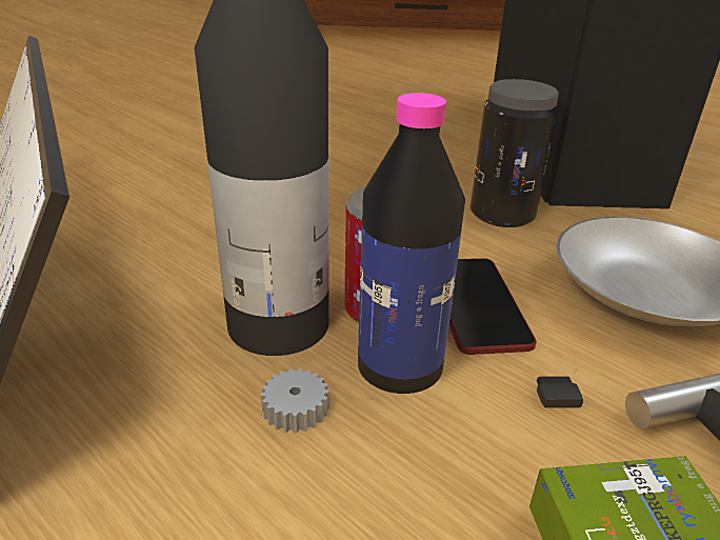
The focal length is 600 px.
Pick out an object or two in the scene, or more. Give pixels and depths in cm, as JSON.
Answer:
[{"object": "bowl", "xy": [660, 272], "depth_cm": 60.8}, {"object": "phone", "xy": [486, 312], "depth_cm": 53.6}, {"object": "gear", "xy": [295, 400], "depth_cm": 42.6}]

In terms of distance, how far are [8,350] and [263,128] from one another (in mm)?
193

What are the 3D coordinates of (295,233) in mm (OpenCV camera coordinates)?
(-47, -27, 436)

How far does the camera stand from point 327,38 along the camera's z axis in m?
1.513

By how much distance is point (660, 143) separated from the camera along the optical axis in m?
0.697

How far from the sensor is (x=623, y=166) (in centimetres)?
71.3

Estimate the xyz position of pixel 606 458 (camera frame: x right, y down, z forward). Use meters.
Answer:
(0.170, 0.130, 0.409)

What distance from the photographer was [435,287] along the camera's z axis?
0.410m

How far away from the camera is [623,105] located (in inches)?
26.51

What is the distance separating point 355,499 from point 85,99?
0.920m

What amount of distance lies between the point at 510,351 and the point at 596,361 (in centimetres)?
7.2

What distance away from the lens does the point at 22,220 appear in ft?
1.075

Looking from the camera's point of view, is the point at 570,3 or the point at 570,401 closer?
the point at 570,401

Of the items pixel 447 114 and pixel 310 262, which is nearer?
pixel 310 262

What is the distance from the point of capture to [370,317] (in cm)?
43.5

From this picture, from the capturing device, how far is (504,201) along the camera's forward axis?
667 mm

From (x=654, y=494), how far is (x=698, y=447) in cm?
10.5

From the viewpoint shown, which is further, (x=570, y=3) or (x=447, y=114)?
(x=447, y=114)
